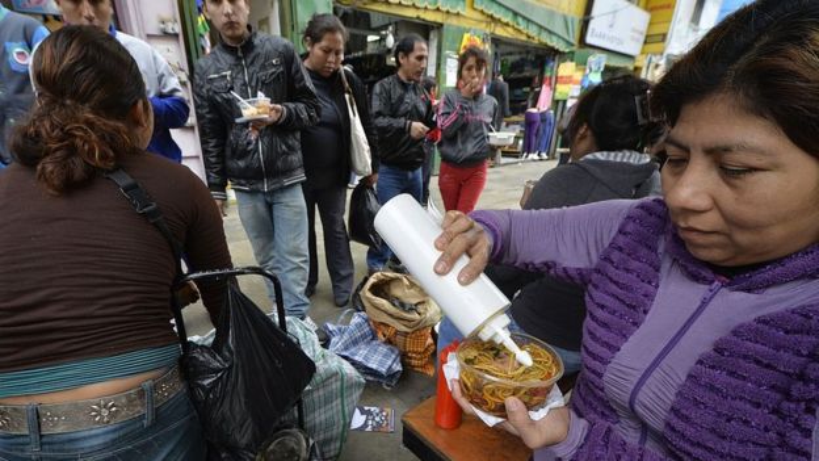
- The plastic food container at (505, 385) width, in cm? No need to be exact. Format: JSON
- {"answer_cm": 13}
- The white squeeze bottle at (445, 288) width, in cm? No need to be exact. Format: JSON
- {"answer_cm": 7}
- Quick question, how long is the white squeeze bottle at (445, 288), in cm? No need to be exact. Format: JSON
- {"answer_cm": 27}
